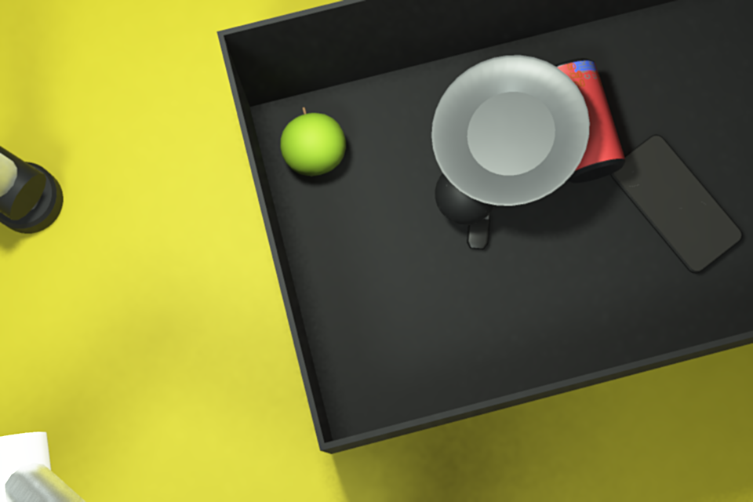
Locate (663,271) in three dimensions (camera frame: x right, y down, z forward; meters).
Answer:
(0.312, 0.023, 1.252)

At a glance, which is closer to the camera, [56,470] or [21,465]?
[21,465]

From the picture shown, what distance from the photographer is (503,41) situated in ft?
4.244

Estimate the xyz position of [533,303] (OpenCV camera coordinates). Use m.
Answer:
(0.170, 0.057, 1.247)

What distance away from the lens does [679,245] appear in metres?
1.249

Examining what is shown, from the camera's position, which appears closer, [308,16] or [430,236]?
[308,16]

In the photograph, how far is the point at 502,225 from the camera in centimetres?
126.3

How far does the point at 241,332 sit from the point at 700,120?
1.838 ft

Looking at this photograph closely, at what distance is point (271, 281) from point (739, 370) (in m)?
0.514

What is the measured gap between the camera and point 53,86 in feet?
4.264

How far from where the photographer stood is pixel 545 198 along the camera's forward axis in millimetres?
1268

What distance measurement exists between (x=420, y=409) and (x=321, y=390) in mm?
107

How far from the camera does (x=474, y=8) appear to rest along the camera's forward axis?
3.853 ft

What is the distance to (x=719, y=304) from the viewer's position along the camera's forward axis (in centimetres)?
124.5

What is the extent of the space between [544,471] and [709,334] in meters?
0.232

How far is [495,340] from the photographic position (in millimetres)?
1239
